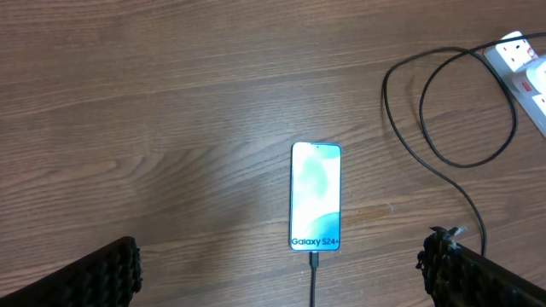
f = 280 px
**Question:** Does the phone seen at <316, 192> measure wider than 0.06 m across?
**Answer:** Yes

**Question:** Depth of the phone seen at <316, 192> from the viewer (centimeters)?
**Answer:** 41.2 cm

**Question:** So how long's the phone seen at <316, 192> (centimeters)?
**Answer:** 15.8 cm

